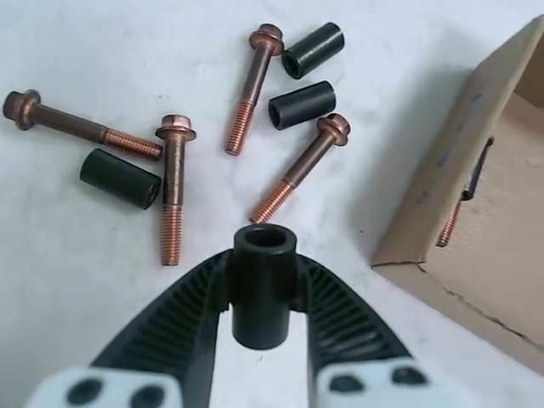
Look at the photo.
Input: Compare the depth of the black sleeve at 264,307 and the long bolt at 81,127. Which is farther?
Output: the long bolt
